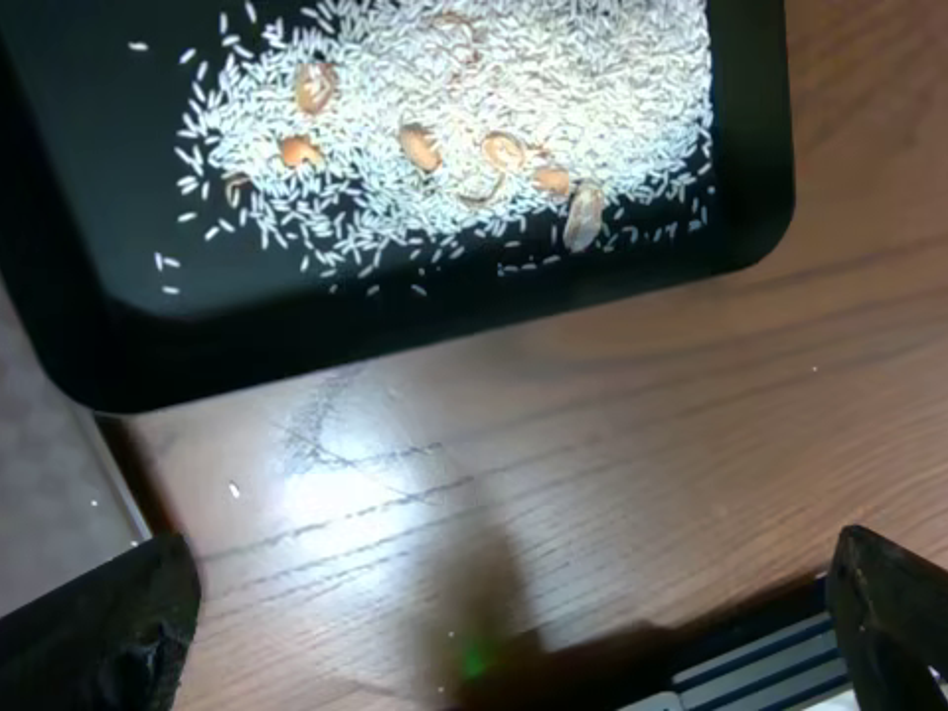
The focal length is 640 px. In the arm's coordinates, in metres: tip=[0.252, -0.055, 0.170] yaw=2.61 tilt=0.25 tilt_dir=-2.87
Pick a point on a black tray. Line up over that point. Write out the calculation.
Black tray: pixel (64, 160)
Spot straight below the gripper: (429, 342)
Gap right in the picture ≈ -0.129 m
Gap up in the picture ≈ 0.067 m
Picture right, in the arm's axes = (cos(yaw), sin(yaw)) = (cos(2.61), sin(2.61)) = (-0.862, 0.507)
Picture up, in the arm's axes = (-sin(yaw), cos(yaw)) = (-0.507, -0.862)
Move = gap right × picture right + gap up × picture up = -0.129 × (-0.862, 0.507) + 0.067 × (-0.507, -0.862) = (0.077, -0.123) m
Target = tip + move = (0.252, -0.055) + (0.077, -0.123) = (0.329, -0.178) m
Length of the move = √(0.077² + (-0.123)²) = 0.145 m
Lined up to begin with (within 0.02 m)? 0.145 ≥ 0.02, so no
